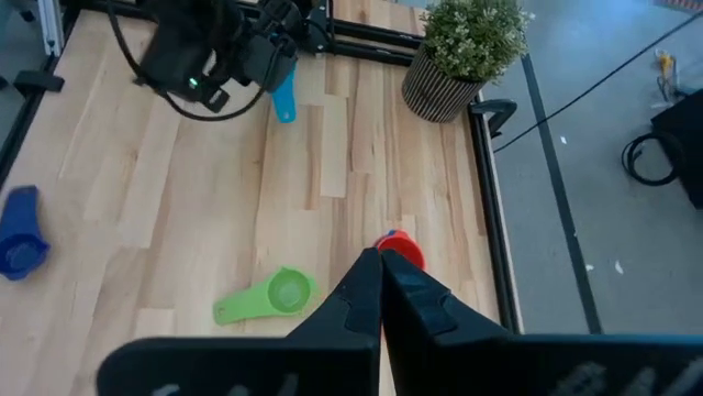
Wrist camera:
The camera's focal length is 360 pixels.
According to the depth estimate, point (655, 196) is 2065 mm from the camera.
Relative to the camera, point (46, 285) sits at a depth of 439 mm.
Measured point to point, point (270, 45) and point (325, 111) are 221 mm apart.
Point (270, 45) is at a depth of 430 mm.
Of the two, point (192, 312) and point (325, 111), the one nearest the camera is point (192, 312).
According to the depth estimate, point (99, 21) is 606 mm from the camera.
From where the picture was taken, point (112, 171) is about 513 mm away.
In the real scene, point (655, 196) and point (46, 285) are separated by 2718 mm, point to point.
